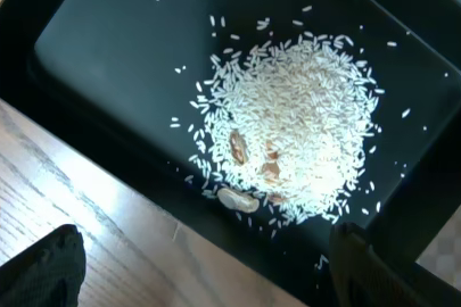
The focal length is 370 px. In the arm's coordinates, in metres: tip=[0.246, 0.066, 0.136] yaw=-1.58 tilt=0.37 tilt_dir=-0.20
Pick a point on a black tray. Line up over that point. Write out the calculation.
Black tray: at (100, 33)
Going straight down, the gripper lands at: (186, 144)
Gap right in the image: about -0.053 m
Gap up in the image: about 0.070 m
Image right, in the arm's axes = (cos(yaw), sin(yaw)) = (cos(-1.58), sin(-1.58)) = (-0.009, -1.000)
Image up, in the arm's axes = (-sin(yaw), cos(yaw)) = (1.000, -0.009)
Move = gap right * image right + gap up * image up = -0.053 * (-0.009, -1.000) + 0.070 * (1.000, -0.009) = (0.070, 0.052) m
New position = tip + move = (0.246, 0.066) + (0.070, 0.052) = (0.316, 0.118) m
Length of the move = sqrt(0.070^2 + 0.052^2) = 0.087 m
Lined up to begin with (within 0.02 m)? 0.087 >= 0.02, so no
